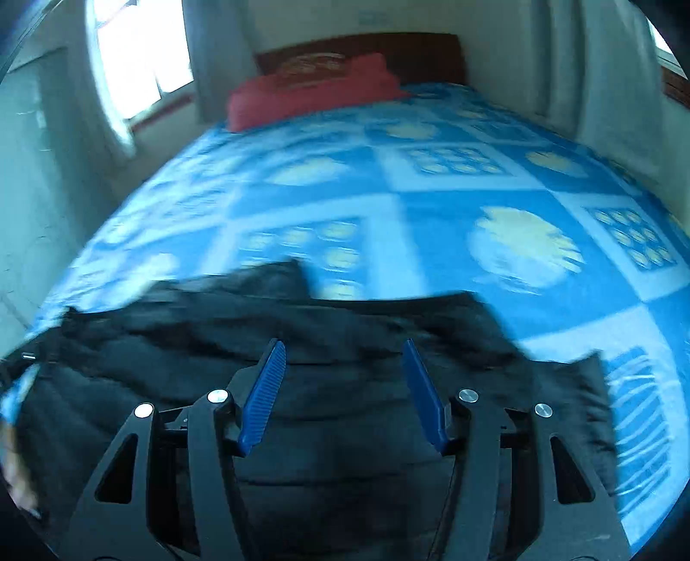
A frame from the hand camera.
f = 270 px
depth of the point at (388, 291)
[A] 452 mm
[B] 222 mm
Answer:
B
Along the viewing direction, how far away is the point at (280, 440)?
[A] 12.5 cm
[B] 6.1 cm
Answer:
A
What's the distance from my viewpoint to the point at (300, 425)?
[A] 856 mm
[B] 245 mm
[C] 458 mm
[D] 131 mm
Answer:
D
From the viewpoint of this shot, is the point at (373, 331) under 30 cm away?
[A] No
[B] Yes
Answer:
B
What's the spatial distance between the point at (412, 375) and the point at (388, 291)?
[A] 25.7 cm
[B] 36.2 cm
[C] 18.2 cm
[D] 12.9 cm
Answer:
D
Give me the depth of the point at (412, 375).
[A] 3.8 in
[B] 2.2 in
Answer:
A
